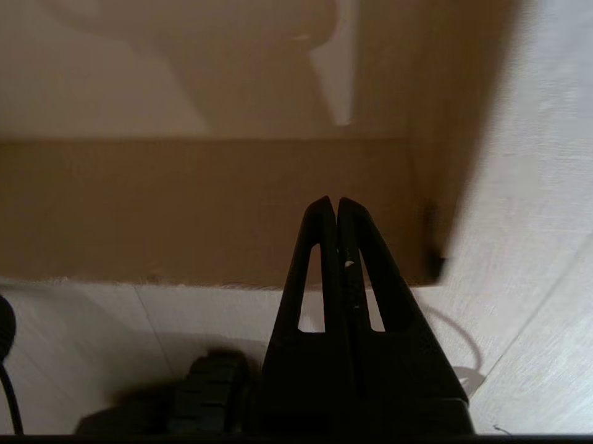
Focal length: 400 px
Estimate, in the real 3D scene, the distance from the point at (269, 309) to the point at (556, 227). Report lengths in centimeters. The point at (269, 309) and the point at (556, 227) are 27.2 cm apart.
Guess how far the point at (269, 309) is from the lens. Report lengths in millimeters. Looking through the camera, the point at (269, 309) is about 420 mm away.
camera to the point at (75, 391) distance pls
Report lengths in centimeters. From the viewpoint of this photo, the point at (75, 391) is 62.7 cm away.
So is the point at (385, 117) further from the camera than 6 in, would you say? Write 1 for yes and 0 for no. 1
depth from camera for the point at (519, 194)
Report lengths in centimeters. The point at (519, 194) sits 28.0 cm from the camera.
